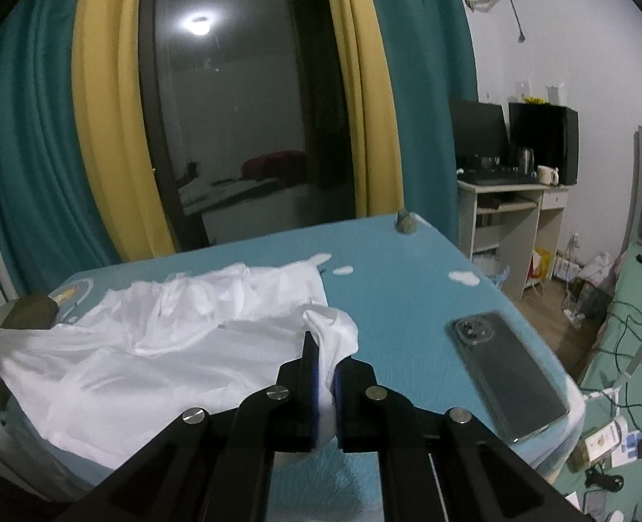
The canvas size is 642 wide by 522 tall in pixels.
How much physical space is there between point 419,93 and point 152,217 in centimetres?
97.4

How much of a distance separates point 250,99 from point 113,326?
101.7 cm

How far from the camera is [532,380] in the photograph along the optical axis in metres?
0.179

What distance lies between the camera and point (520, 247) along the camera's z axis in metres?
1.176

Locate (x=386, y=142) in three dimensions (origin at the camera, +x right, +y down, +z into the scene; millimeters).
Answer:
(211, -387, 803)

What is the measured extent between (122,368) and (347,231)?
49.1 centimetres

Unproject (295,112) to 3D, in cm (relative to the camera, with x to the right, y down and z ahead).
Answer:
(-11.4, -66.7, 107.9)

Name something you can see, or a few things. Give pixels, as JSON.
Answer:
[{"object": "clear case", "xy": [509, 372]}]

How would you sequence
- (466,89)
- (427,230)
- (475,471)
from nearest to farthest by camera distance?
1. (475,471)
2. (427,230)
3. (466,89)

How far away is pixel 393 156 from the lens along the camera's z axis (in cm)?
82.0

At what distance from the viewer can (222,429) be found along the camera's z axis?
0.063 meters

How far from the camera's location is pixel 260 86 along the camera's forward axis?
94.3 cm

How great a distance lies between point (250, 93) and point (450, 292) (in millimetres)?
1049

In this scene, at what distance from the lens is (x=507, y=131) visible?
1107 millimetres

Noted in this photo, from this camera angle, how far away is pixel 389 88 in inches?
28.61

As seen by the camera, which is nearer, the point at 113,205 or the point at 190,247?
the point at 113,205

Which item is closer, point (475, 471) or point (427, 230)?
point (475, 471)

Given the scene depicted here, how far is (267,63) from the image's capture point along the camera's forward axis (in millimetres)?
913
